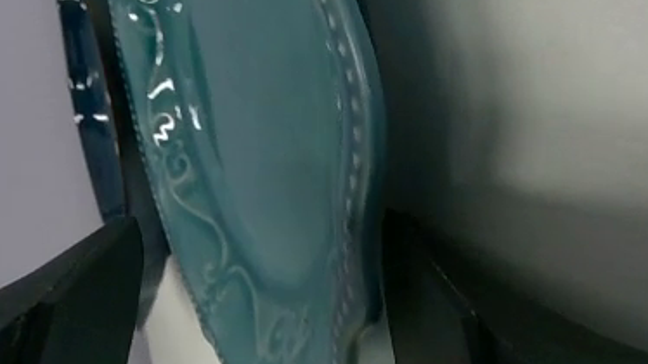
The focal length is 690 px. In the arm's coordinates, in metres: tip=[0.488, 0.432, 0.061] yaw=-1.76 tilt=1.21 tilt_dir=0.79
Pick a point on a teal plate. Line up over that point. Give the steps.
Teal plate: pixel (252, 77)
Spot straight below the gripper: (358, 207)
Offset right in the picture ≈ -0.057 m
Offset up in the picture ≈ 0.019 m
Picture right, in the arm's axes = (cos(yaw), sin(yaw)) = (cos(-1.76), sin(-1.76)) = (-0.188, -0.982)
Picture up, in the arm's axes = (-sin(yaw), cos(yaw)) = (0.982, -0.188)
Move = offset right × picture right + offset up × picture up = -0.057 × (-0.188, -0.982) + 0.019 × (0.982, -0.188) = (0.029, 0.052) m
New position = tip + move = (0.488, 0.432) + (0.029, 0.052) = (0.517, 0.484) m
Length of the move = √(0.029² + 0.052²) = 0.060 m
Lined up already (within 0.02 m)? 0.060 ≥ 0.02, so no
